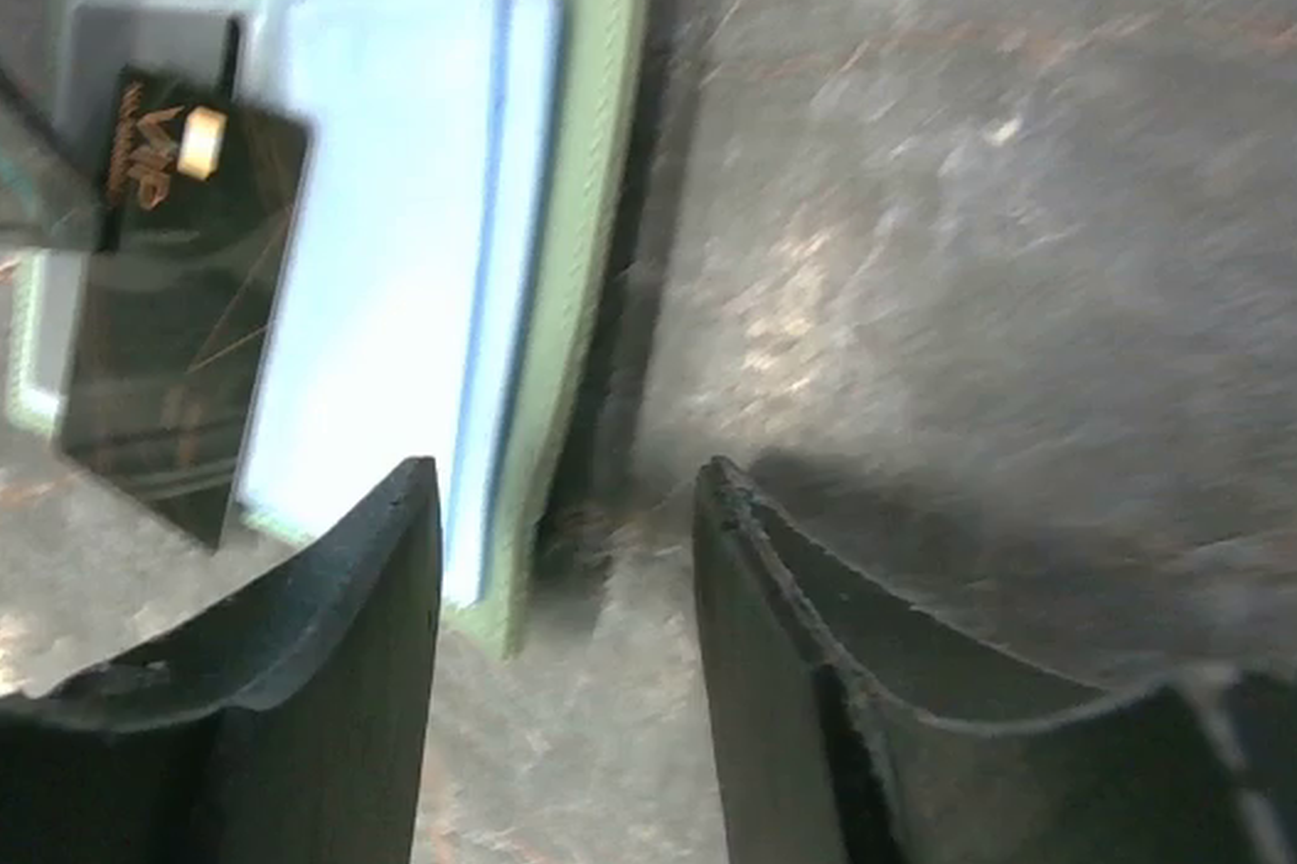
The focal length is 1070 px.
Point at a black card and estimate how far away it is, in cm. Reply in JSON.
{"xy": [203, 171], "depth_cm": 20.2}
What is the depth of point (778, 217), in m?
0.15
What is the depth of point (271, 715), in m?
0.07
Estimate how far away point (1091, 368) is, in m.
0.13
